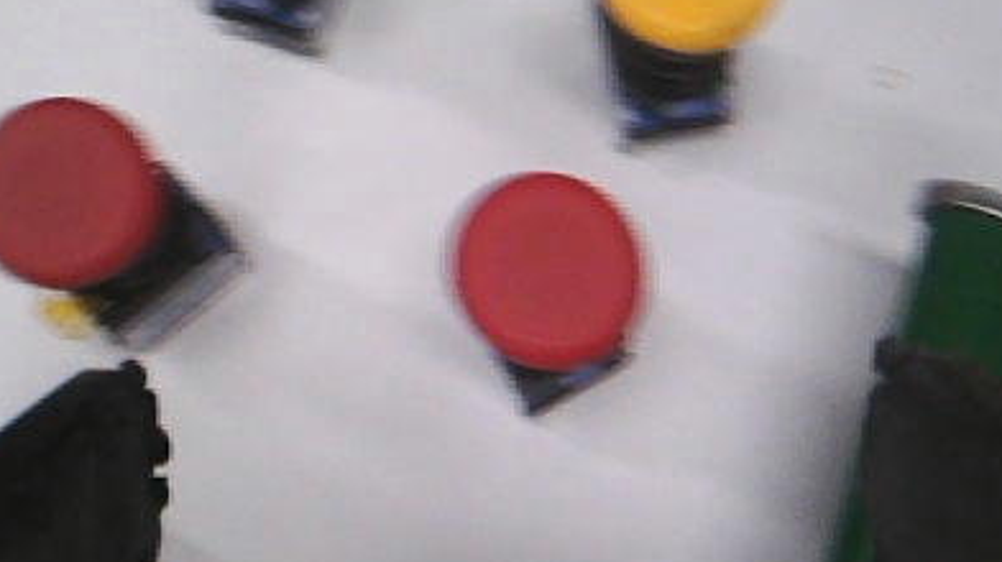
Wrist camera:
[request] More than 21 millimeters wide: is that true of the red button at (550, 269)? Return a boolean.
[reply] True
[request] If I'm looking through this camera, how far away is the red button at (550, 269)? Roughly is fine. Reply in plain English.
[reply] Roughly 239 millimeters from the viewpoint.
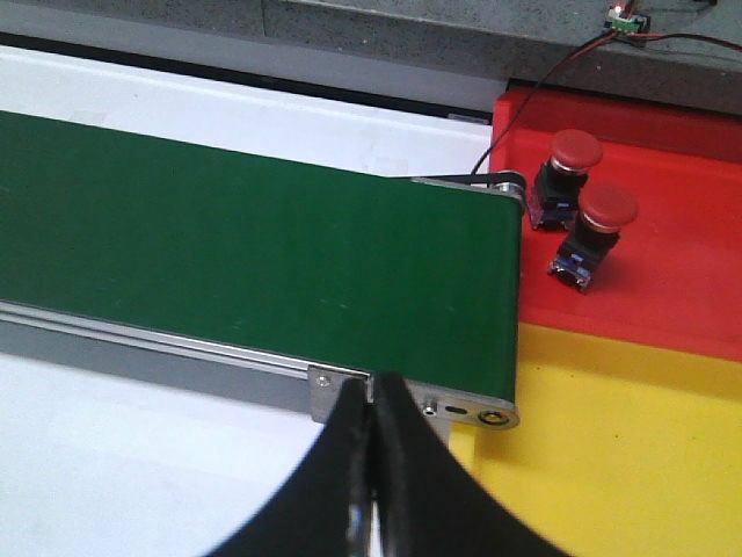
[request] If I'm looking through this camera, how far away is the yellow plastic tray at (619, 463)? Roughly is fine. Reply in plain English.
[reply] Roughly 347 millimeters from the viewpoint.
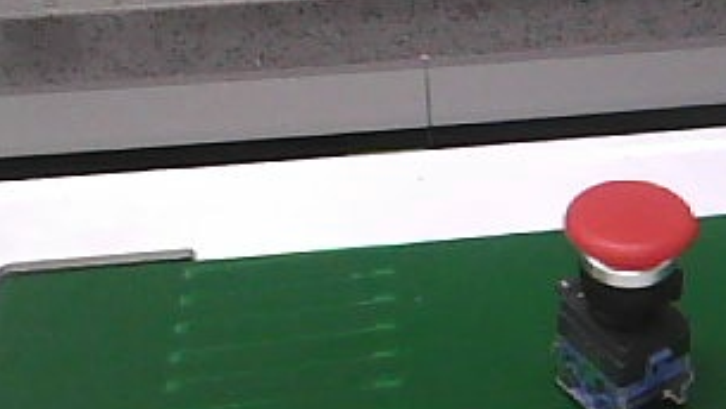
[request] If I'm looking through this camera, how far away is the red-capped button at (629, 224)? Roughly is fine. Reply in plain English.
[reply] Roughly 343 millimeters from the viewpoint.
